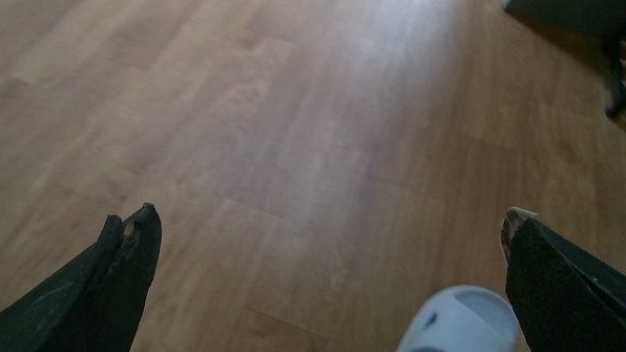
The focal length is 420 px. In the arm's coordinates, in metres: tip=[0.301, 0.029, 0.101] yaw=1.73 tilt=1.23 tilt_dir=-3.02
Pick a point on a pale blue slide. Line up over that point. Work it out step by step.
Pale blue slide: pixel (435, 350)
Spot straight below the gripper: below the image
Error right in the image ≈ 0.180 m
Error up in the image ≈ 0.055 m
Image right, in the arm's axes = (cos(yaw), sin(yaw)) = (cos(1.73), sin(1.73)) = (-0.159, 0.987)
Image up, in the arm's axes = (-sin(yaw), cos(yaw)) = (-0.987, -0.159)
Move = error right × image right + error up × image up = 0.180 × (-0.159, 0.987) + 0.055 × (-0.987, -0.159) = (-0.083, 0.169) m
Target = tip + move = (0.301, 0.029) + (-0.083, 0.169) = (0.218, 0.198) m
Length of the move = √((-0.083)² + 0.169²) = 0.188 m
Lined up to begin with (within 0.02 m)? 0.188 ≥ 0.02, so no
